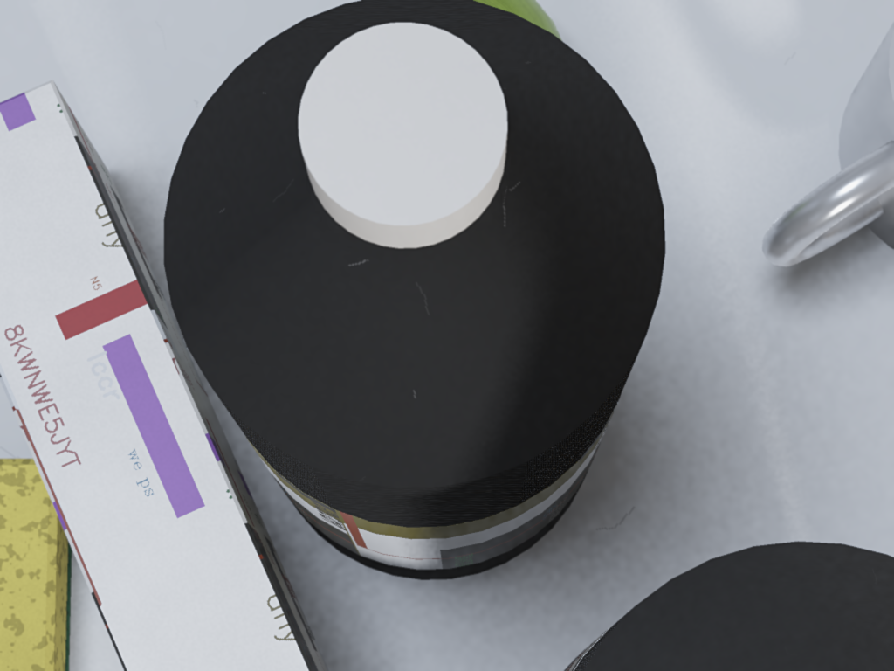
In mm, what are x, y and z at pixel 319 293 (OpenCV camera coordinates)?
(-20, -7, 389)

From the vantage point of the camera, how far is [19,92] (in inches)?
26.65

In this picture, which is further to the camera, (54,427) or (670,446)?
(670,446)

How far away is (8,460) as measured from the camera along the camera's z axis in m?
0.634

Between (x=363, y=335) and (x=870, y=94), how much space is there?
0.263 meters

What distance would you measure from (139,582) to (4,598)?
3.07 inches

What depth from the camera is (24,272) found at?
574 mm

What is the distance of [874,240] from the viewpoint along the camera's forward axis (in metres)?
0.668

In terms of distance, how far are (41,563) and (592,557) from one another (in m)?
0.144

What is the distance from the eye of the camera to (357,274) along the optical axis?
0.381 m

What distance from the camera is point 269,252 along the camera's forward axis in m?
0.394

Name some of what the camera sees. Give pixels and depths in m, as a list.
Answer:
- bottle (417, 273): 0.378 m

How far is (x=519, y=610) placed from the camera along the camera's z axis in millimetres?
652

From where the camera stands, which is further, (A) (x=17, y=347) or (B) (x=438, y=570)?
(B) (x=438, y=570)

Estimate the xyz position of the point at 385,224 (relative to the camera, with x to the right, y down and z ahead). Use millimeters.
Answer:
(-9, -16, 353)

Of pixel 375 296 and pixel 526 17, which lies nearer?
pixel 375 296

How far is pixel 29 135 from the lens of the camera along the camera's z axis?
579 millimetres

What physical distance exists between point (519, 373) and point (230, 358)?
50 millimetres
